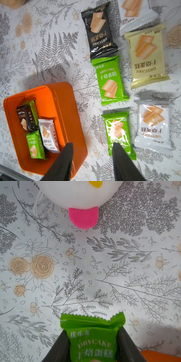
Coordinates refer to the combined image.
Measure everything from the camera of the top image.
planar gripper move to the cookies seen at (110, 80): 3.1 centimeters right, 2.3 centimeters up
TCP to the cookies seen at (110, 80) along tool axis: 10.5 centimeters
